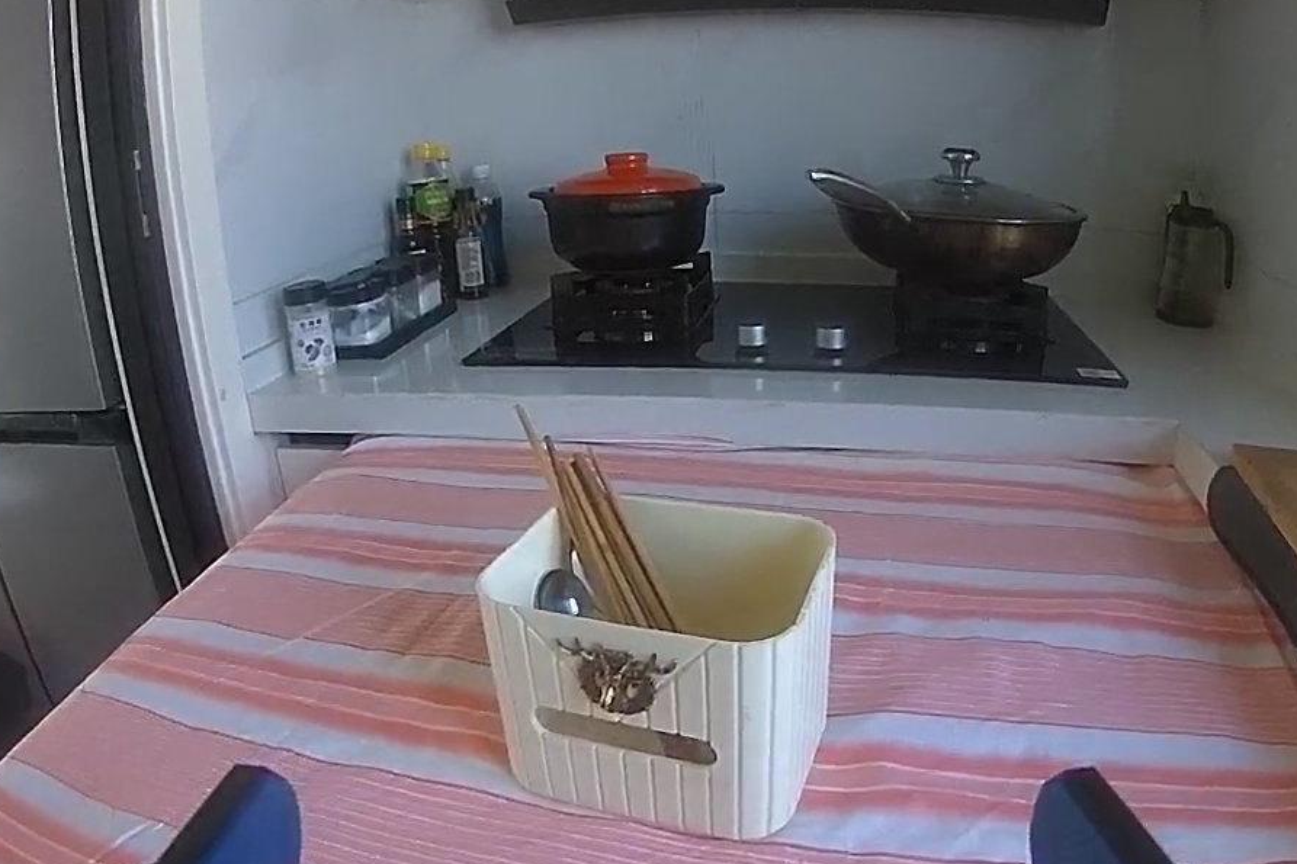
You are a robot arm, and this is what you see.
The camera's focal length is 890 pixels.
**Tell me the move, in the camera's own directions (left/right, up/down, forward/back), that brings the red-lidded pot at (626,206) to where the stove at (793,336) is. (Unit: millimeters) No need to be exact. Use signs: + is right and up and forward. Format: JSON**
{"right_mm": 200, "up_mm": -158, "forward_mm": 11}

**Camera-relative depth: does the cream ribbed utensil holder at (664,671) move closer or farther to get to the red-lidded pot at (626,206)? Format: JSON**
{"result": "farther"}

**Quick check: is the red-lidded pot at (626,206) narrow enough for fingers that open to 100 mm? Format: JSON**
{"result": false}

**quick one: in the image, would the red-lidded pot at (626,206) go down or up to get to the cream ribbed utensil holder at (664,671)? Format: JSON**
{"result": "down"}

